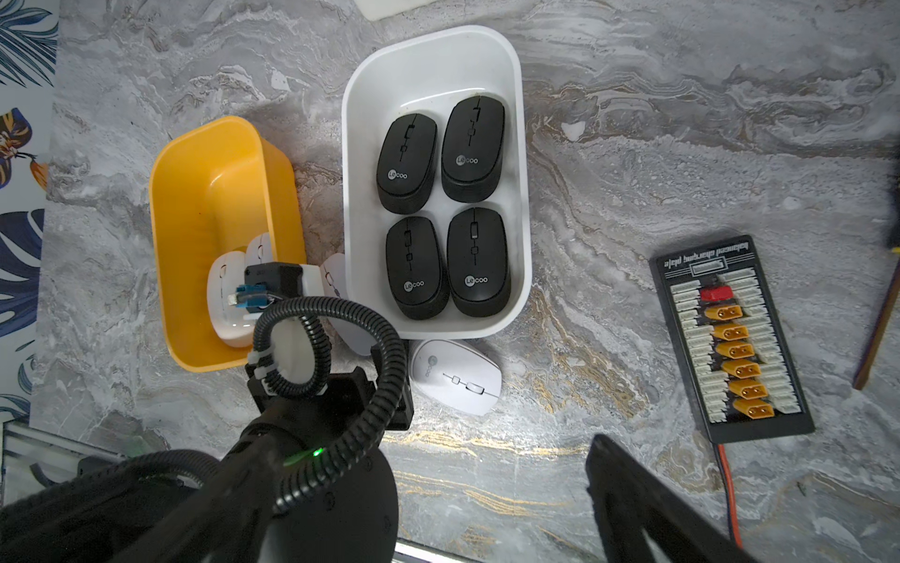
In reality, the black mouse @ x=476, y=235 is 5.6cm wide.
The estimated length of the black mouse @ x=476, y=235 is 9.6cm.
Measured from the camera, the closer of the black mouse @ x=476, y=235 and the yellow bin @ x=223, y=192 is the black mouse.
